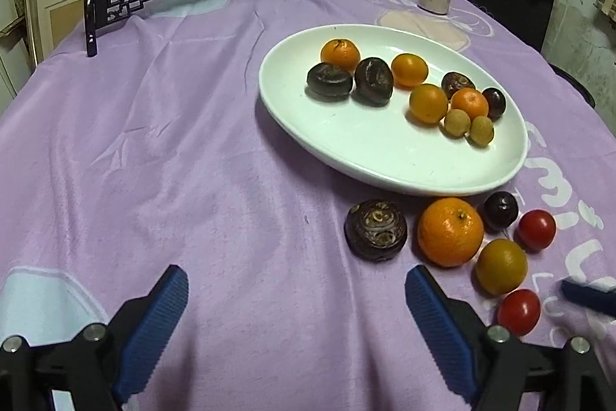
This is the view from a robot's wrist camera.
1. Looking at this photo directly, which side of the picture is the small tan fruit at pixel (457,122) on, left or right?
Right.
2. If y coordinates were measured upward from the bottom edge of the photo, which of the dark brown fruit at pixel (374,225) or the small tan fruit at pixel (457,122) would have the smaller y?
The dark brown fruit.
